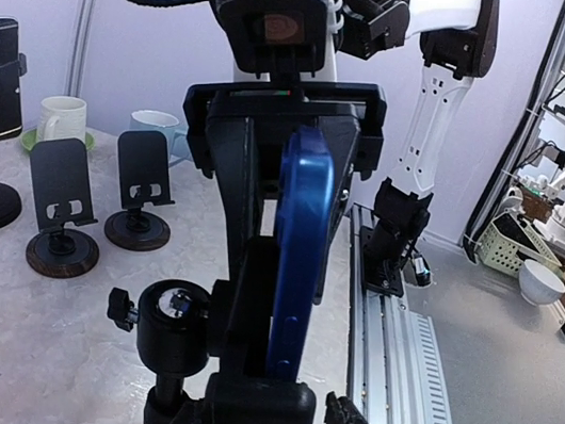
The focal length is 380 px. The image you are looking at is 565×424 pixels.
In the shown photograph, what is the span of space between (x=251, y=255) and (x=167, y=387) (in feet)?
0.252

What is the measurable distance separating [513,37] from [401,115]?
308 millimetres

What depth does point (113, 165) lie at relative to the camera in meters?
0.647

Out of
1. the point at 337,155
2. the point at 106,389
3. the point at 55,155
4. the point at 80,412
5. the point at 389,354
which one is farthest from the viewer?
the point at 389,354

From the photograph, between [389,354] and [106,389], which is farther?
[389,354]

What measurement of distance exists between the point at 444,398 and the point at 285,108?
1.318ft

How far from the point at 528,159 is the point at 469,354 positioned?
46.8cm

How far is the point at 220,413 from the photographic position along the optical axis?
77 mm

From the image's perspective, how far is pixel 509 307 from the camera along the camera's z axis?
2.106 feet

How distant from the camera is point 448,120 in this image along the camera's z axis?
19.21 inches

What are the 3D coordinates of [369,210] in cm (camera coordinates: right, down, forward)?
(19.8, -0.4, 84.4)

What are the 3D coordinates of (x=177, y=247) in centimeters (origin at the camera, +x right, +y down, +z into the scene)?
(-14.3, 4.8, 49.8)

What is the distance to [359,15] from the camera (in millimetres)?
216

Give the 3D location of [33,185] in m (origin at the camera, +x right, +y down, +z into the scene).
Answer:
(-0.263, -0.030, 0.338)

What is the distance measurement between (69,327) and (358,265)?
1.454 feet

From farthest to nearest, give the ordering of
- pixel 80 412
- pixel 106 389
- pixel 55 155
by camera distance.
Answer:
pixel 55 155, pixel 106 389, pixel 80 412

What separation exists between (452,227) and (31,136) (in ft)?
3.031

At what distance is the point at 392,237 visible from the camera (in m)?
0.587

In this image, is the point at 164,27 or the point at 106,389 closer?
the point at 106,389

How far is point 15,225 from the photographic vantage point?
0.413 m

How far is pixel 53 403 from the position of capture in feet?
0.807

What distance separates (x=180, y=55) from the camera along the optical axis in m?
0.754

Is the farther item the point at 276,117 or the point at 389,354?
the point at 389,354
